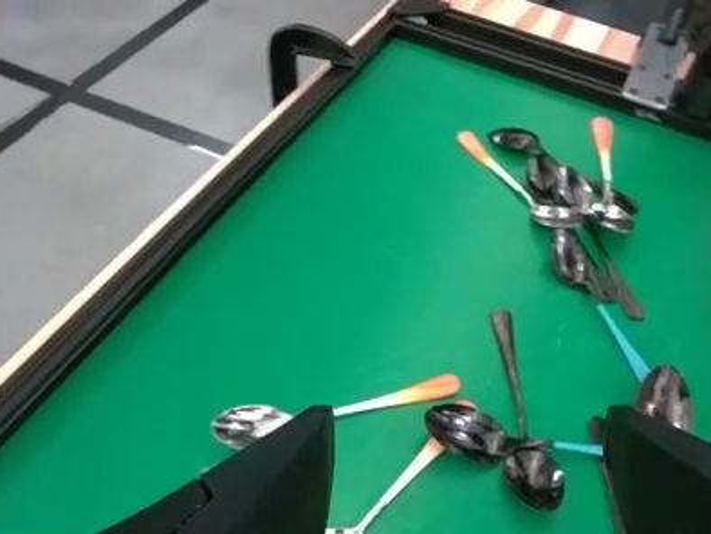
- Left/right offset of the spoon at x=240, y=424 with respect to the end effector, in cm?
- Roughly 12.3 centimetres left for the spoon at x=240, y=424.
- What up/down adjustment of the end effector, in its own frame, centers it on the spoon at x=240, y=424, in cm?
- Shift 12.7 centimetres down.
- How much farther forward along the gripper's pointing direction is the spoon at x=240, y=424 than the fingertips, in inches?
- Roughly 9.1 inches.
